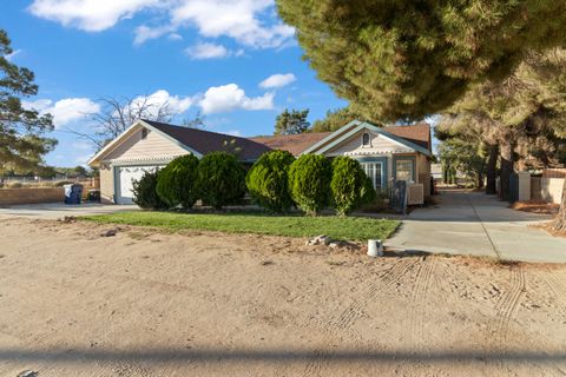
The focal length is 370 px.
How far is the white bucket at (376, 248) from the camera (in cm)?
677.9
